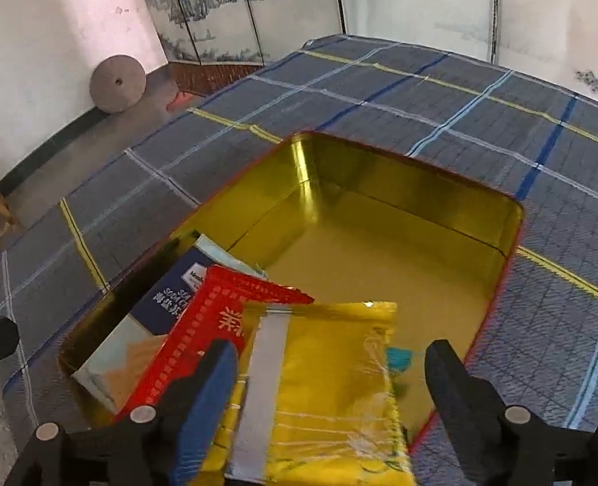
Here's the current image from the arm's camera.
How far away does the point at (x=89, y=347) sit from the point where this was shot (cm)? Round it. Looks like 18 centimetres.
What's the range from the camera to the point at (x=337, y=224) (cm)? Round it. Close to 26 centimetres.
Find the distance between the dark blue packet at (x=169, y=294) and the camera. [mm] It's 187 millimetres away.
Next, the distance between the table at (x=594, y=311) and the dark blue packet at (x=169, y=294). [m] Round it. Somewhere around 0.26 metres.
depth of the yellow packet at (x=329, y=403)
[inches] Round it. It's 4 inches away.
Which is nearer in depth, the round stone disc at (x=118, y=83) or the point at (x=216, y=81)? The point at (x=216, y=81) is nearer the lens.
